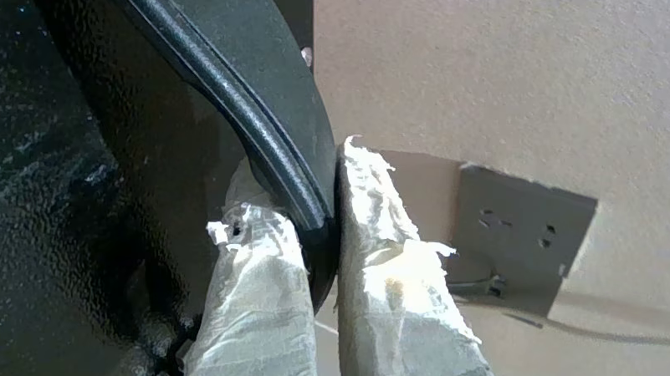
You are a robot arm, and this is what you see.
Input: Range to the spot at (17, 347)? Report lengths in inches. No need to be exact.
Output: 4 in
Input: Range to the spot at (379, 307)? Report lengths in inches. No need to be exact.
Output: 3 in
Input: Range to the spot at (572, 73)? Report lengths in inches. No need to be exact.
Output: 13 in
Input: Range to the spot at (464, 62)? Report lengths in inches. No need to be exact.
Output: 14 in
